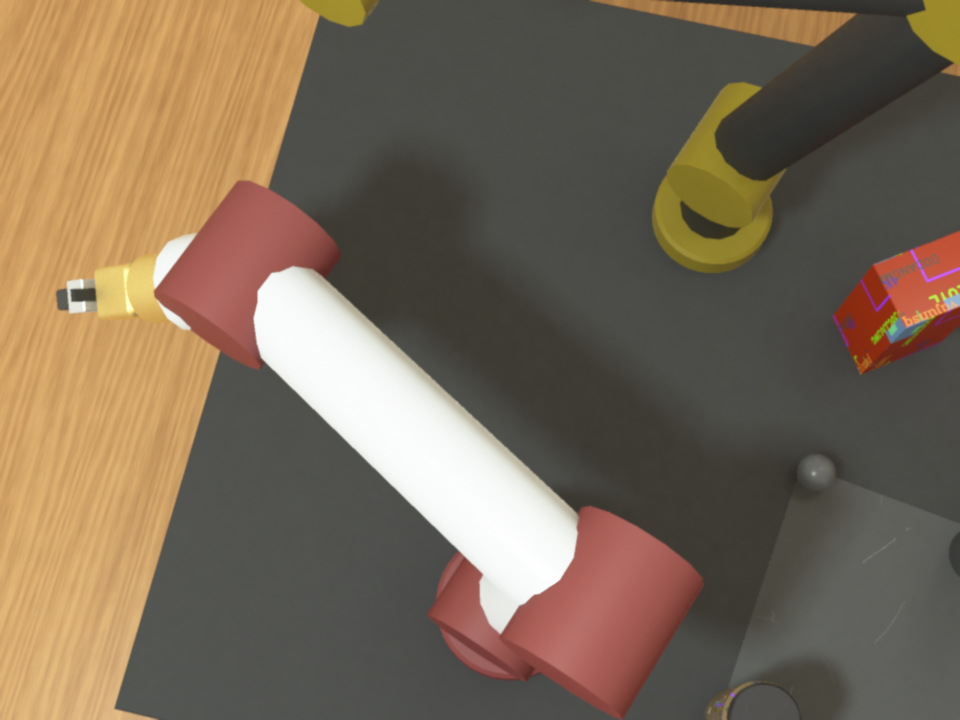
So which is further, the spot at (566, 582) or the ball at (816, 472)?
ball at (816, 472)
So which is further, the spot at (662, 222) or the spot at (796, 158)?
spot at (662, 222)
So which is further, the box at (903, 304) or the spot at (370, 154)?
spot at (370, 154)
